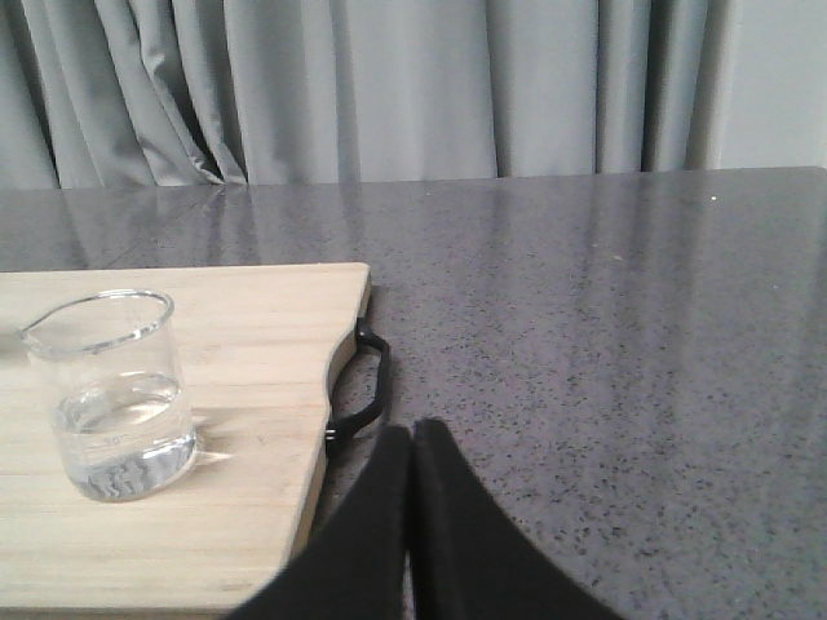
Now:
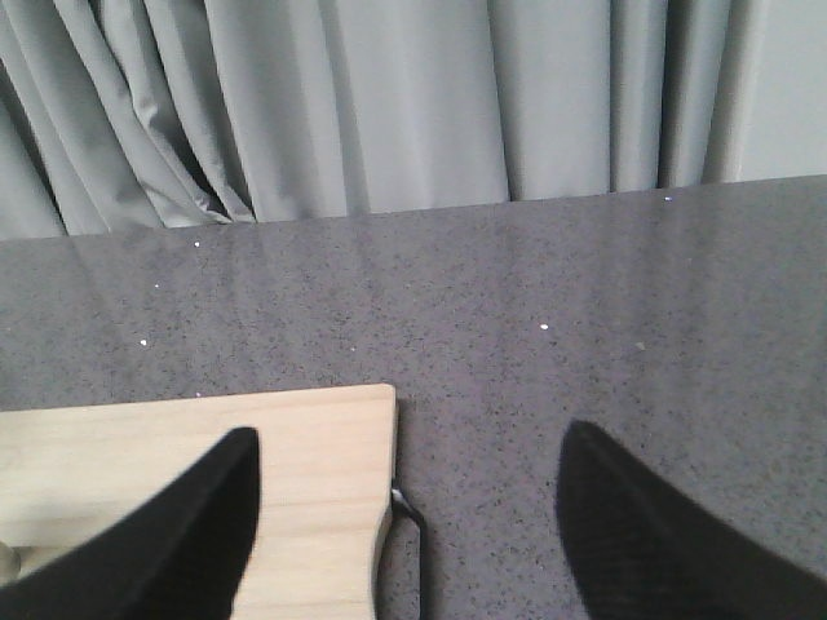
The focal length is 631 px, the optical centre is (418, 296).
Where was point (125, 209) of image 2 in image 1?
[121, 164]
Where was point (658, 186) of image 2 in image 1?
[641, 170]
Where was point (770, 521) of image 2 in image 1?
[742, 361]
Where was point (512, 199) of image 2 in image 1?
[500, 176]
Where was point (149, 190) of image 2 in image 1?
[146, 148]
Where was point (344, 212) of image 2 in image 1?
[335, 180]
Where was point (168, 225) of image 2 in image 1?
[161, 184]
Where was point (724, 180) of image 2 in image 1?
[705, 167]
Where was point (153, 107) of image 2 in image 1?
[160, 56]
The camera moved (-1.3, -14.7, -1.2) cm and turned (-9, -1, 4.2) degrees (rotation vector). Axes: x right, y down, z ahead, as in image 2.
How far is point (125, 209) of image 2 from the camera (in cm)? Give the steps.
Match in image 1: (121, 164)
Lens distortion: small
Corrected for the turn = (121, 164) rotated by (9, 1, -4.2) degrees = (109, 81)
Disparity in y = 81 - 209 = -128 px
Pixels from centre = 81 - 296 = -215 px
Depth = (focal length * move down - pixels from centre * move ahead) / disparity = (631 * (-14.7) - (-215) * (-1.2)) / (-128) = (-9275.7 - 258) / (-128) = -9533.7 / (-128) = 74.5 cm
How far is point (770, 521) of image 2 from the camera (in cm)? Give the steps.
Match in image 1: (742, 361)
Lens distortion: small
Corrected for the turn = (742, 361) rotated by (9, 1, -4.2) degrees = (756, 237)
Disparity in y = 237 - 521 = -284 px
Pixels from centre = 237 - 296 = -59 px
Depth = (focal length * move down - pixels from centre * move ahead) / disparity = (631 * (-14.7) - (-59) * (-1.2)) / (-284) = (-9275.7 - 70.8) / (-284) = -9346.5 / (-284) = 32.9 cm
